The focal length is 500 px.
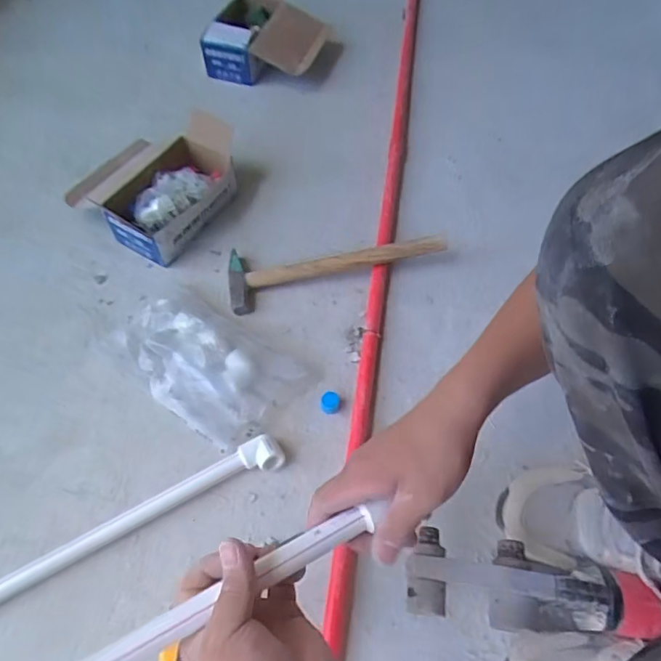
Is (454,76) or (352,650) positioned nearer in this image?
(352,650)

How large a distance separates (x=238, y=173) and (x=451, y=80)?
0.363 m

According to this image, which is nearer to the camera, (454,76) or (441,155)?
(454,76)

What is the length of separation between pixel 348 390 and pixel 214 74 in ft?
2.394

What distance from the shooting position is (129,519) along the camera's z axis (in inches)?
20.76

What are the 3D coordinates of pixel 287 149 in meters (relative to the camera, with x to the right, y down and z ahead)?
(-0.097, -0.406, 1.115)

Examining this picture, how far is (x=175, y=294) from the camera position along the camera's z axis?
67.7 centimetres

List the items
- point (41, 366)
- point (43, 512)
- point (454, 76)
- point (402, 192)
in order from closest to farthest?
point (43, 512), point (41, 366), point (454, 76), point (402, 192)

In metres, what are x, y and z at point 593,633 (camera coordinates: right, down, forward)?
(0.237, 0.273, 0.446)

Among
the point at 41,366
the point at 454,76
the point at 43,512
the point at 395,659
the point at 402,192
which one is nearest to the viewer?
the point at 395,659

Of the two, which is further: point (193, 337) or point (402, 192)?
point (402, 192)

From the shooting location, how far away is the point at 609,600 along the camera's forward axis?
0.426 m

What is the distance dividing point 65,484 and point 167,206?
380 mm

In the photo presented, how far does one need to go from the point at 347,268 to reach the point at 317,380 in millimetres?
172

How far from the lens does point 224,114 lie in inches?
42.41

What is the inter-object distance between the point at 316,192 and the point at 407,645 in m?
0.662

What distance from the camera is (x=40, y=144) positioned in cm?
87.6

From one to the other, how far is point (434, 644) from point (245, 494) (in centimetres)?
24.7

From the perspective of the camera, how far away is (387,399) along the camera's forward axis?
0.617 meters

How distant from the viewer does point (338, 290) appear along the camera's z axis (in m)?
0.705

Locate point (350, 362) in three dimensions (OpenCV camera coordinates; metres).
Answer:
(0.026, 0.043, 0.652)

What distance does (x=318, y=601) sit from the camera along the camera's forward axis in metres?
0.509

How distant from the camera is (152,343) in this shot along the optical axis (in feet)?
2.052
